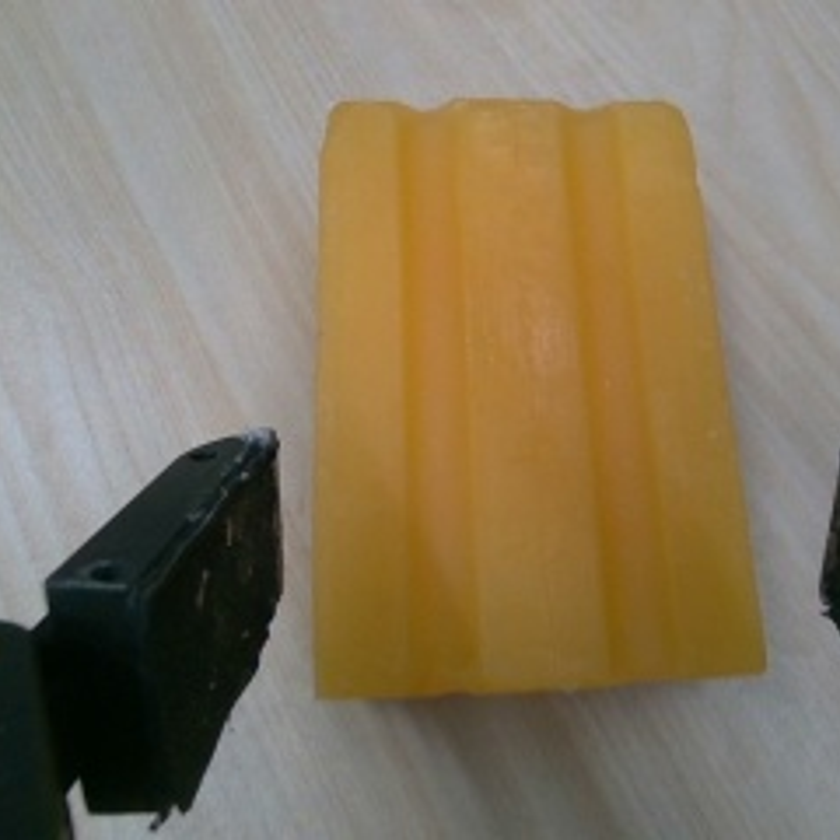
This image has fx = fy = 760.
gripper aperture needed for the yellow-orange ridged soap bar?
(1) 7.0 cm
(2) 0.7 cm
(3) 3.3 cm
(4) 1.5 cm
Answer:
(1)
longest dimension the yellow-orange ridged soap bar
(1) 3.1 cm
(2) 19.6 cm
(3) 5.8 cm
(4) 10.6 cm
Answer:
(4)
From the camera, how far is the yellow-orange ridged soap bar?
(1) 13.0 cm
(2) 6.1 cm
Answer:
(1)
